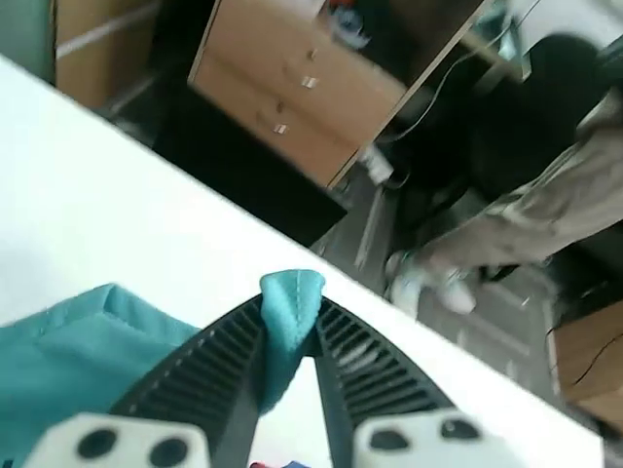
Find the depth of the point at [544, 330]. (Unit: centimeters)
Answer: Depth: 182.6 cm.
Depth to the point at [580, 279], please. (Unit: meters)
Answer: 2.220 m from the camera.
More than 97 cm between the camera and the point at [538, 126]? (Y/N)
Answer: Y
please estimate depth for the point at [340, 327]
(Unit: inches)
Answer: I'd estimate 4.5 in.
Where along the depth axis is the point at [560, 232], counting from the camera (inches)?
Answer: Roughly 49.8 in.
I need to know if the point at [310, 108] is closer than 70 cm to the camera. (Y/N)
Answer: N
